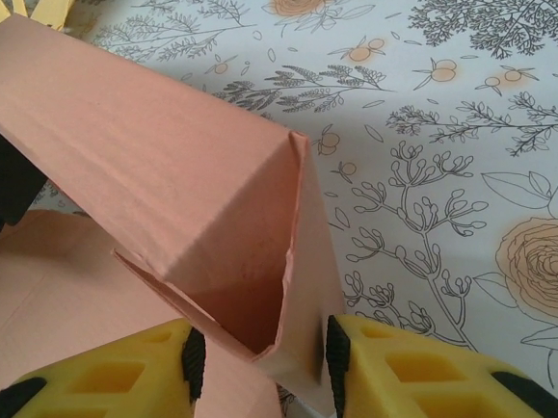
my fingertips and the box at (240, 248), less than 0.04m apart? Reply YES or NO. YES
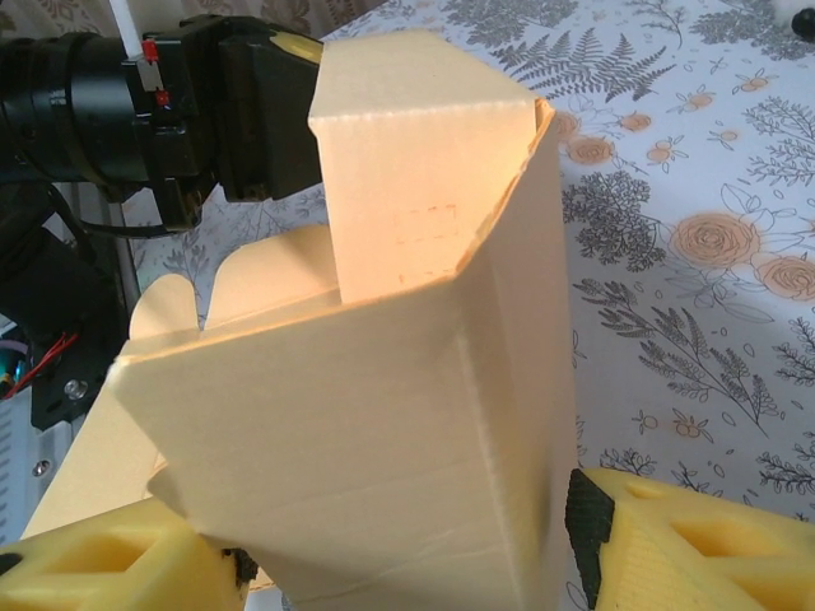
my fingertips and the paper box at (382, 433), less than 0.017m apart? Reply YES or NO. NO
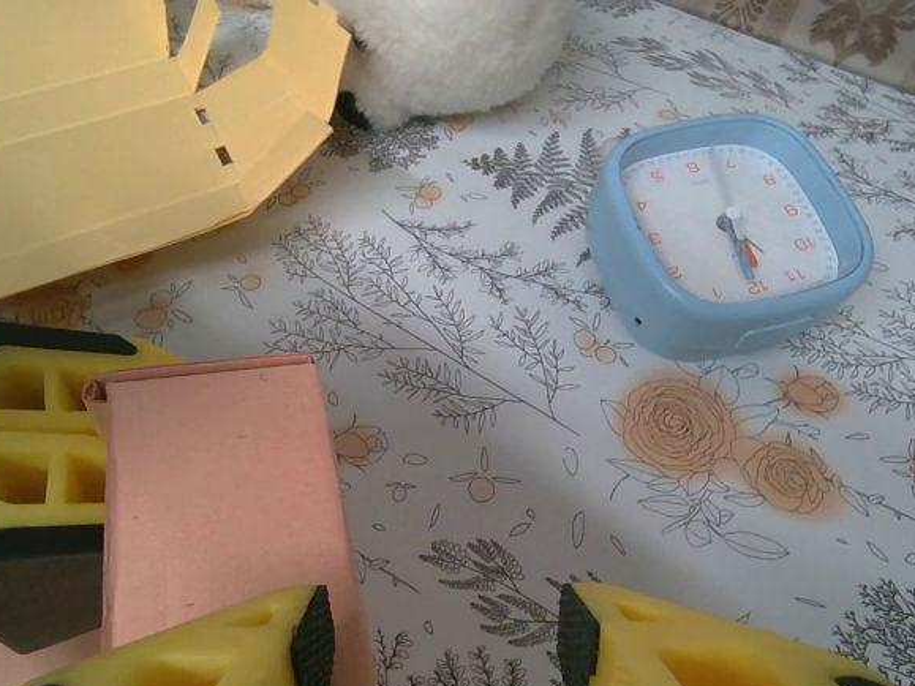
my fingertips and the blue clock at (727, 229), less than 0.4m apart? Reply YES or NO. YES
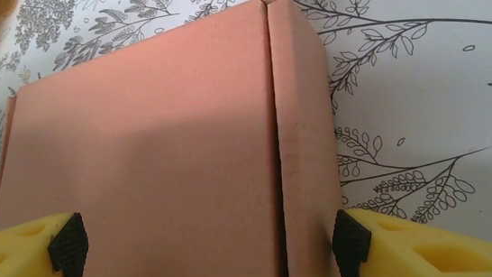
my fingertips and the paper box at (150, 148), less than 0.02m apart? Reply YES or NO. NO
